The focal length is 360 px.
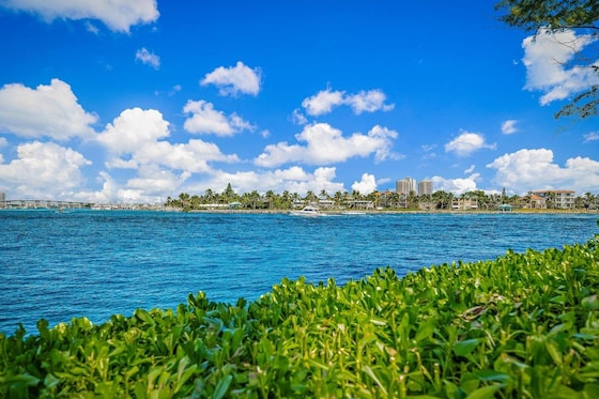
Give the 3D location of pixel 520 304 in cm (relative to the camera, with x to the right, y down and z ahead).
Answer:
(143, 68, 234)

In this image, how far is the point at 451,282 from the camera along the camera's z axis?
10.8 ft

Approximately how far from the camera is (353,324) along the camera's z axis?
6.76ft

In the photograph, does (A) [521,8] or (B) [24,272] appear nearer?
(A) [521,8]

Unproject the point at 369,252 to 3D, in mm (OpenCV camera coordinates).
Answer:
(5308, 4116, 27187)

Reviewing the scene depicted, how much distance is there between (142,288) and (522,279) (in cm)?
1567

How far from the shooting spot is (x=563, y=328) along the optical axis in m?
1.42

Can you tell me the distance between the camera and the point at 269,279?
1690 cm

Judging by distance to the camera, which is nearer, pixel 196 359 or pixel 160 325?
pixel 196 359

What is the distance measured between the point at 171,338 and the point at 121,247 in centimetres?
3452

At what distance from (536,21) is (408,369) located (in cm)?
1013

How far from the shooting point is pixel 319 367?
1.42 meters

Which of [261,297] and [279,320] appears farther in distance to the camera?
[261,297]

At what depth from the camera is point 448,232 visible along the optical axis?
163 ft

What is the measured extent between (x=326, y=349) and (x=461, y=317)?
1.16 metres

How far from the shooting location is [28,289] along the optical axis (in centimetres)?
1555

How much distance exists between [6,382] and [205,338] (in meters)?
0.85

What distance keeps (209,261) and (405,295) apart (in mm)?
22099

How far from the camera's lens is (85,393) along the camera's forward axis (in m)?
1.19

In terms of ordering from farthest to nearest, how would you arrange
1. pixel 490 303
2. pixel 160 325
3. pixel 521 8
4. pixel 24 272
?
pixel 24 272
pixel 521 8
pixel 490 303
pixel 160 325

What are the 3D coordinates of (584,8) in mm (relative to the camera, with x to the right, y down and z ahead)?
(6340, -4250, 8291)

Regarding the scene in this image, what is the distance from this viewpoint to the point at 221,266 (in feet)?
69.1

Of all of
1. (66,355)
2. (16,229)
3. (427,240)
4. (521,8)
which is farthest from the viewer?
(16,229)
